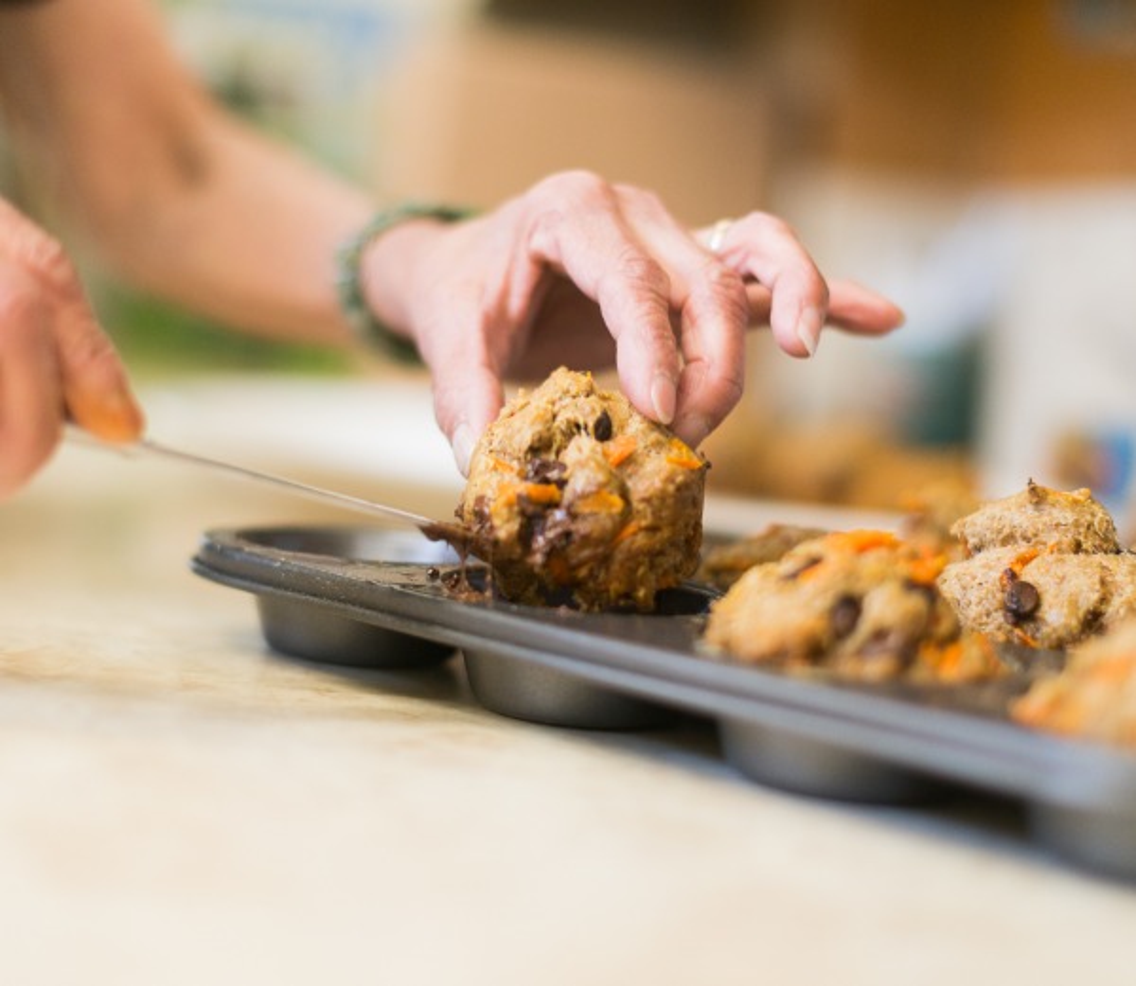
the bracelet at (x=355, y=275) width estimate - 54 mm
the shredded carrot piece at (x=862, y=540) depth value - 600 mm
larger item between the chocolate chip muffin at (x=849, y=614) and the shredded carrot piece at (x=862, y=540) - the chocolate chip muffin
proximity winner the chocolate chip muffin at (x=849, y=614) vs the bracelet at (x=355, y=275) - the chocolate chip muffin
the knife at (x=286, y=485) camera depth - 657 mm
